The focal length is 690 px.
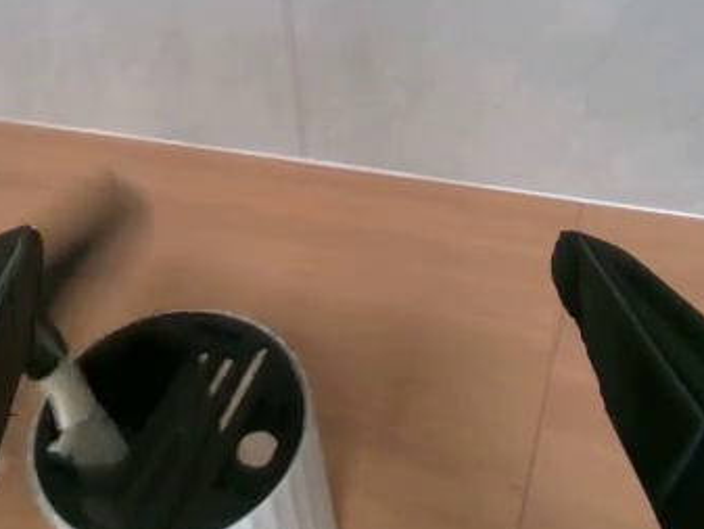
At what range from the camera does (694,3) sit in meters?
0.58

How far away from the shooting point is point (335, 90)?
73.5 cm

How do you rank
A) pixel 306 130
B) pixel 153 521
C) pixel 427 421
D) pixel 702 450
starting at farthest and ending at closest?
pixel 306 130
pixel 427 421
pixel 153 521
pixel 702 450

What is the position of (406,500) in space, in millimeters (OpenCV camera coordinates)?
(38, 174, 512)

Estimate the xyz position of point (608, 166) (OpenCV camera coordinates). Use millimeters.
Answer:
(244, -95, 699)

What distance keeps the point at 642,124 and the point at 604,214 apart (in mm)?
104

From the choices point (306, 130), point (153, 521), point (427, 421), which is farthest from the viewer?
point (306, 130)

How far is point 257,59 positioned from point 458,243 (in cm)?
29.2

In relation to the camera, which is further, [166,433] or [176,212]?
[176,212]

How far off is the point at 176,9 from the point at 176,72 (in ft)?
0.27

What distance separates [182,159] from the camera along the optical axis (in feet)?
2.82

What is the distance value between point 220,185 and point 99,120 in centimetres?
21.3

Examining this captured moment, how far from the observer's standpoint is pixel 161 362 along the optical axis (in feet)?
1.25

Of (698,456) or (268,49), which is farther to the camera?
(268,49)

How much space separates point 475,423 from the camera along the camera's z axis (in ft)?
1.83

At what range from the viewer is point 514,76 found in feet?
2.17

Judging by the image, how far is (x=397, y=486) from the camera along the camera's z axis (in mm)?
521

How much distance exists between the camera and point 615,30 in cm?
60.9

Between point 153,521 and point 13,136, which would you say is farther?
point 13,136

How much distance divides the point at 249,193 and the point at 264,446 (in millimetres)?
491

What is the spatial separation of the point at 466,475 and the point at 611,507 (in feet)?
0.32

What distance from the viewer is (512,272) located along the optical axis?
2.230ft

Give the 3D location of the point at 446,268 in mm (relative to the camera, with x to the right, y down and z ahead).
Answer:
(89, 4, 687)
